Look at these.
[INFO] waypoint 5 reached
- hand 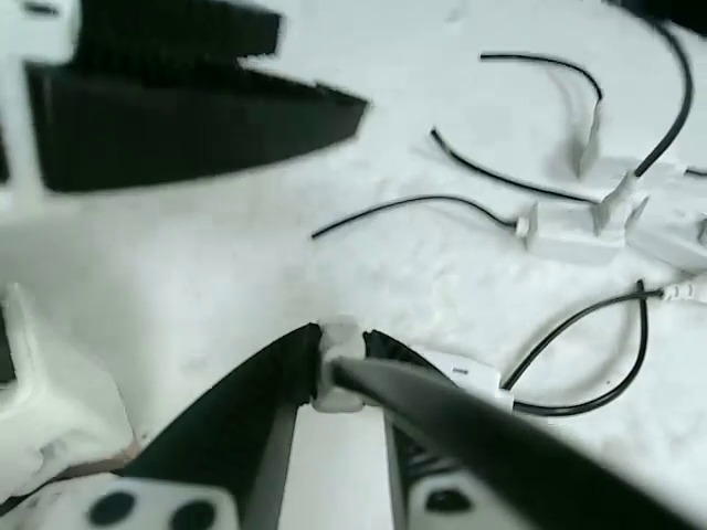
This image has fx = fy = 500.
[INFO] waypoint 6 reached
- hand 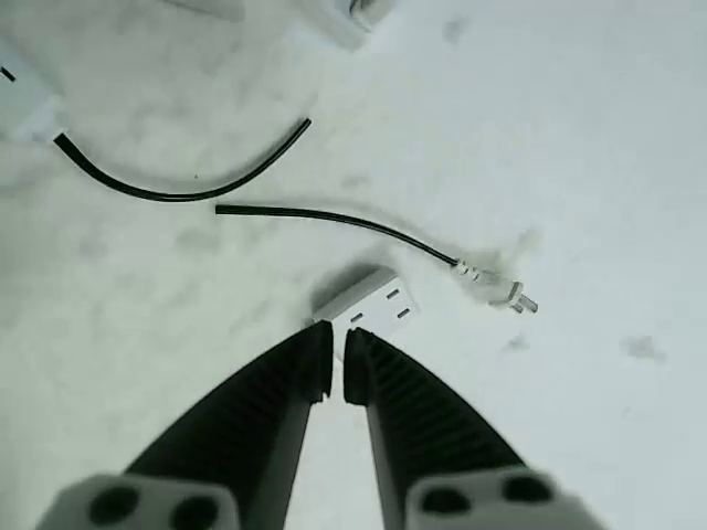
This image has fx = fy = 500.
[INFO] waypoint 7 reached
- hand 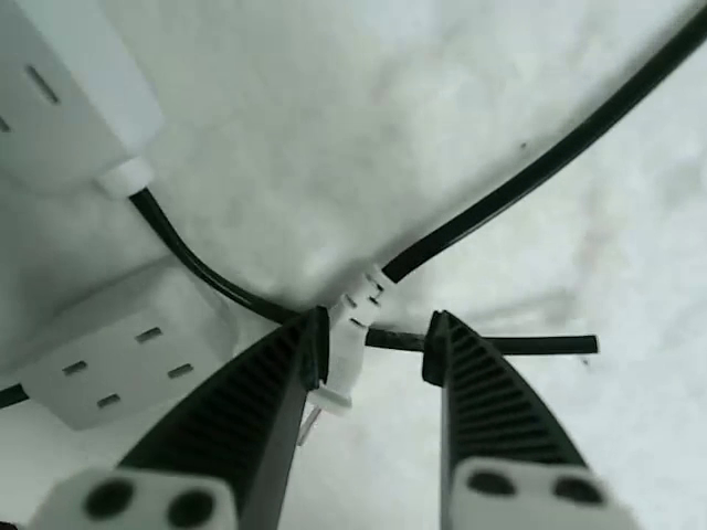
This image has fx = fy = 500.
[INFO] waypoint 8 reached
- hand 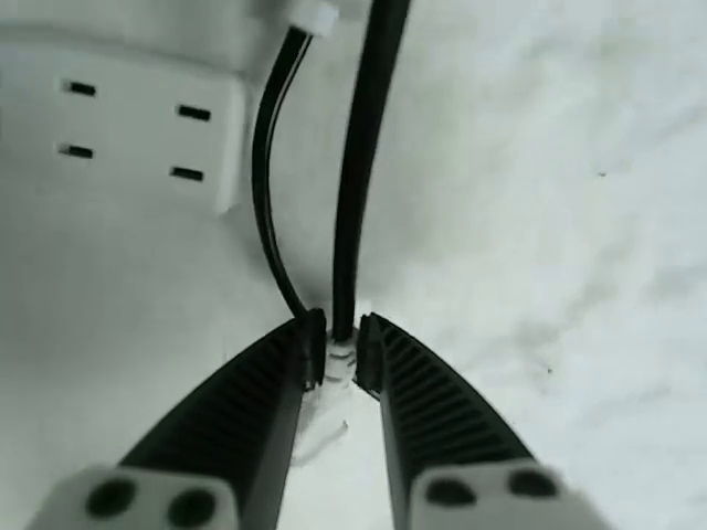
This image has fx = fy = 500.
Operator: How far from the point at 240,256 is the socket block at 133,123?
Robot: I get 4.0 cm.
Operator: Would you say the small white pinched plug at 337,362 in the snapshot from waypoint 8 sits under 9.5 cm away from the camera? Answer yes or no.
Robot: no
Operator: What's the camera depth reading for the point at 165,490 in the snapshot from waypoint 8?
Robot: Around 7.1 cm.
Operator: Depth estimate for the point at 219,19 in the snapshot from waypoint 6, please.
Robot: Close to 23.2 cm.
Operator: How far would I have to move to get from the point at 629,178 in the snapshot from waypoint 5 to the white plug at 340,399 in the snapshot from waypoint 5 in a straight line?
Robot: Roughly 20.2 cm.
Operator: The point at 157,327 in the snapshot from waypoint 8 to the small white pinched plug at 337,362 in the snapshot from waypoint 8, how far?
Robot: About 4.9 cm apart.
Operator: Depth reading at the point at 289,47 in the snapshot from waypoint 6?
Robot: It's about 24.2 cm away.
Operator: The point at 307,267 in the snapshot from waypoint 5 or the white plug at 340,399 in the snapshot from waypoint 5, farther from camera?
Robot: The more distant is the point at 307,267 in the snapshot from waypoint 5.
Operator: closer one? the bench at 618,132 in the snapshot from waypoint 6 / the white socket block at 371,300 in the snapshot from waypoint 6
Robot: The white socket block is closer to the camera.
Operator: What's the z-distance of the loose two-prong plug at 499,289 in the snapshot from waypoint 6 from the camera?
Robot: About 29.5 cm from the camera.
